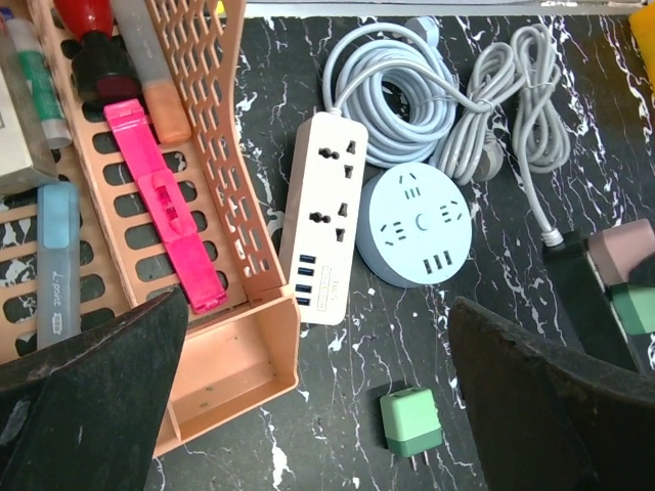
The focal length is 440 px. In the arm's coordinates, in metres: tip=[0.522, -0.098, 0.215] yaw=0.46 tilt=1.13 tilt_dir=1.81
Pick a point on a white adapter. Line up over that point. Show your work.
White adapter: at (317, 240)
Where the gripper would land: (234, 316)
Offset right in the picture ≈ 0.072 m
Offset up in the picture ≈ 0.060 m
Picture right, in the arm's axes = (cos(yaw), sin(yaw)) = (cos(0.46), sin(0.46)) = (0.896, 0.444)
Picture up, in the arm's axes = (-sin(yaw), cos(yaw)) = (-0.444, 0.896)
Move = offset right × picture right + offset up × picture up = 0.072 × (0.896, 0.444) + 0.060 × (-0.444, 0.896) = (0.038, 0.086) m
Goal = tip + move = (0.522, -0.098) + (0.038, 0.086) = (0.560, -0.012) m
Distance to move = √(0.038² + 0.086²) = 0.094 m
Lined up already (within 0.02 m)? 0.094 ≥ 0.02, so no
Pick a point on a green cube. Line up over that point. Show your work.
Green cube: at (408, 408)
Where the gripper would land: (234, 316)
Offset right in the picture ≈ 0.159 m
Offset up in the picture ≈ -0.066 m
Picture right, in the arm's axes = (cos(yaw), sin(yaw)) = (cos(0.46), sin(0.46)) = (0.896, 0.444)
Picture up, in the arm's axes = (-sin(yaw), cos(yaw)) = (-0.444, 0.896)
Move = offset right × picture right + offset up × picture up = 0.159 × (0.896, 0.444) + (-0.066) × (-0.444, 0.896) = (0.172, 0.011) m
Goal = tip + move = (0.522, -0.098) + (0.172, 0.011) = (0.694, -0.087) m
Distance to move = √(0.172² + 0.011²) = 0.172 m
Lined up already (within 0.02 m)? 0.172 ≥ 0.02, so no
